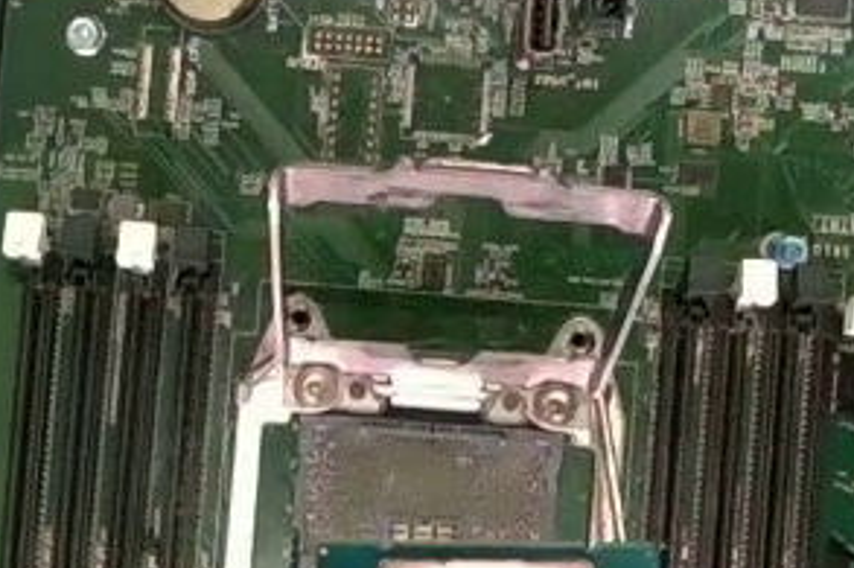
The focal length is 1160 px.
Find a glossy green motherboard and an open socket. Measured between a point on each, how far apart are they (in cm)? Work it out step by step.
Glossy green motherboard: at (453, 74), depth ≈ 23.1 cm
Open socket: at (424, 479), depth ≈ 22.3 cm
Gap in the image plane ≈ 7.9 cm
Depth gap = 23.1 − 22.3 = 0.8 cm
Total distance = √(gap in the image plane² + depth gap²) = √(7.9² + 0.8²) = 7.9 cm
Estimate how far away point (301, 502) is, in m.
0.22
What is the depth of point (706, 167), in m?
0.23
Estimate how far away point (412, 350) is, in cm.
22.7
